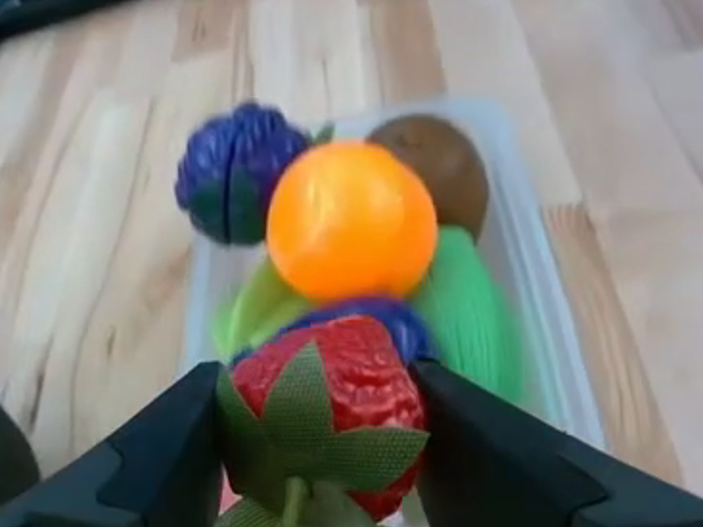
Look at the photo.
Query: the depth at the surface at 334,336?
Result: It's roughly 3.8 inches from the lens.
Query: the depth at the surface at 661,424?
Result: It's roughly 8.8 inches from the lens.
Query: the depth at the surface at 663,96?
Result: It's roughly 12.3 inches from the lens.
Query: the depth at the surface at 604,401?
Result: It's roughly 9.1 inches from the lens.
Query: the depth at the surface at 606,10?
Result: It's roughly 14.1 inches from the lens.
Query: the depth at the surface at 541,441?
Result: It's roughly 3.0 inches from the lens.
